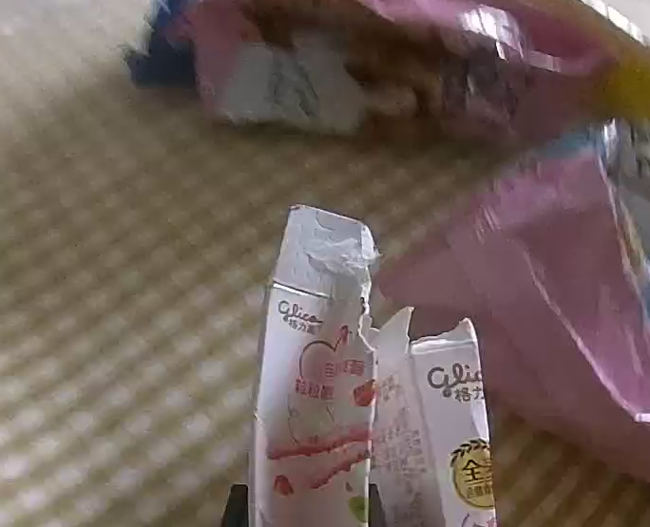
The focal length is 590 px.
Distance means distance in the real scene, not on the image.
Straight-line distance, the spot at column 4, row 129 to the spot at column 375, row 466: 18.1 cm.
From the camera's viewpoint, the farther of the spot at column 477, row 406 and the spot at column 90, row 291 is the spot at column 90, row 291.
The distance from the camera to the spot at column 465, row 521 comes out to 10.9 cm.
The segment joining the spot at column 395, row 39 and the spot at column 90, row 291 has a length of 12.7 cm.
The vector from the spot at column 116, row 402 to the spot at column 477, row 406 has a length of 9.4 cm.
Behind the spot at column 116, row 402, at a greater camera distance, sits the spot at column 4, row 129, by 4.6 cm.
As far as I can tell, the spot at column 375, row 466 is 11.4 cm from the camera.
